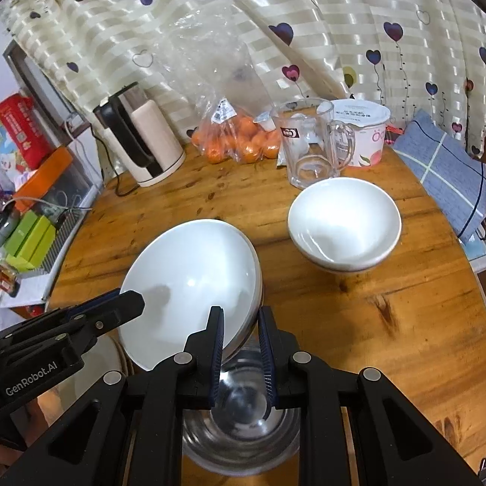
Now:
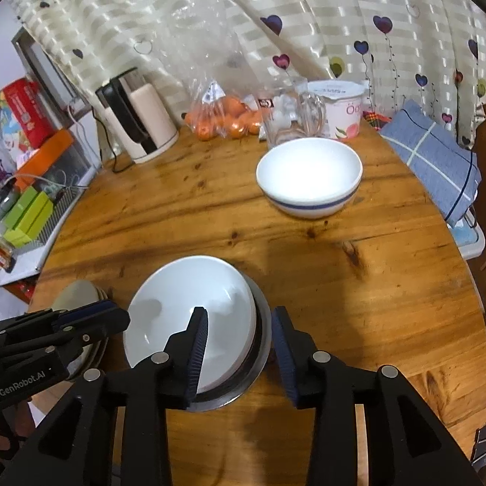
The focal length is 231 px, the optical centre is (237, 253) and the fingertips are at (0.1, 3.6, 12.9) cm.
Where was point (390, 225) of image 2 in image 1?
[420, 274]
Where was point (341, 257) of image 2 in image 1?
[373, 313]
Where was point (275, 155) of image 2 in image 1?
[306, 200]
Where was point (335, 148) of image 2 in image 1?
[371, 193]
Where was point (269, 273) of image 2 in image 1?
[301, 333]
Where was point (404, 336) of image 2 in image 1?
[429, 388]
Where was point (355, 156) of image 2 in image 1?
[392, 203]
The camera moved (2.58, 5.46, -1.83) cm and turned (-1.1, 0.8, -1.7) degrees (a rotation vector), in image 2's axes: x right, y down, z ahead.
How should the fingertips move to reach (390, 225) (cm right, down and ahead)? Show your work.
Same point in image 1: (420, 274)
Lens distortion: too large to triangulate
Depth by eye: about 21.0 cm
Right of the camera: about 16.8 cm
Down from the camera: about -3.0 cm
Offset = (right, down, depth) - fingertips = (16.8, -3.0, 21.0) - (0.1, 3.6, 12.9) = (16.7, -6.6, 8.1) cm
Between the fingers? no
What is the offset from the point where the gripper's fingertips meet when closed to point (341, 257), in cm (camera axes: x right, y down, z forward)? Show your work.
Same point in image 1: (373, 313)
Lens distortion: too large to triangulate
Depth by eye: about 21.2 cm
Right of the camera: about 10.3 cm
Down from the camera: about 0.4 cm
Offset = (right, down, depth) - fingertips = (10.3, 0.4, 21.2) - (0.1, 3.6, 12.9) = (10.2, -3.2, 8.3) cm
Between the fingers? no
